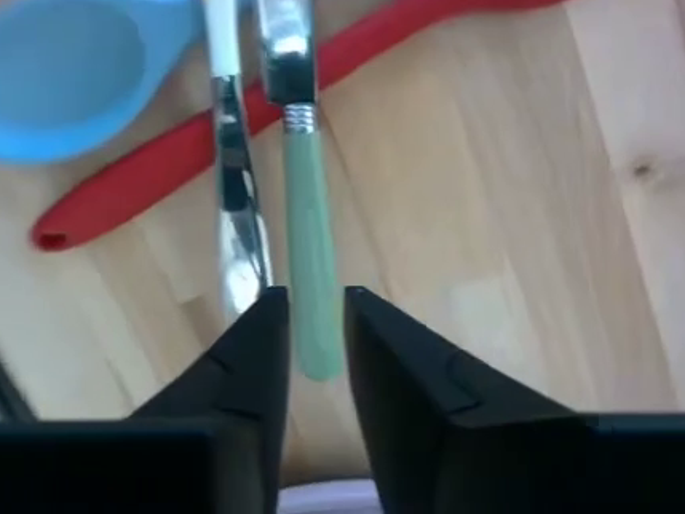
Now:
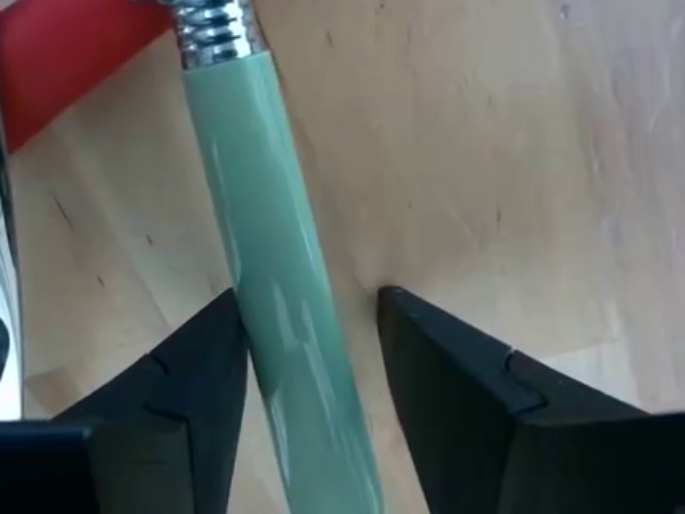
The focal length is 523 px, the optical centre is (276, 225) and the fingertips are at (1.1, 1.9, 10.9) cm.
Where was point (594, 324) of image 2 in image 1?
[497, 262]
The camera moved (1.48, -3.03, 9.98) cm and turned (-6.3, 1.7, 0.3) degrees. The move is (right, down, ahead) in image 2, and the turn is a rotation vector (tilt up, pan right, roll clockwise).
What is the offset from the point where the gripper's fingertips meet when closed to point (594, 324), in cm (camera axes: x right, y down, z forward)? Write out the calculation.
Same point in image 1: (497, 262)
Lens distortion: small
Corrected for the turn = (497, 262) rotated by (6.3, -1.7, -0.3) degrees = (479, 203)
Disparity in y = 203 - 324 = -121 px
Pixels from centre = 203 - 225 = -22 px
Depth = (focal length · move down - pixels from centre · move ahead) / disparity = (523 · (-3.03) - (-22) · 9.98) / (-121) = (-1584.69 - (-219.56)) / (-121) = -1365.13 / (-121) = 11.3 cm
Right of the camera = (x - centre x) · depth / focal length = (594 - 276) · 11.3 / 523 = 6.9 cm
Down from the camera = (y - centre y) · depth / focal length = (324 - 225) · 11.3 / 523 = 2.1 cm
Offset = (right, down, depth) - fingertips = (6.9, 2.1, 11.3) - (1.1, 1.9, 10.9) = (5.8, 0.2, 0.4) cm
Would the fingertips close on that exact spot? no
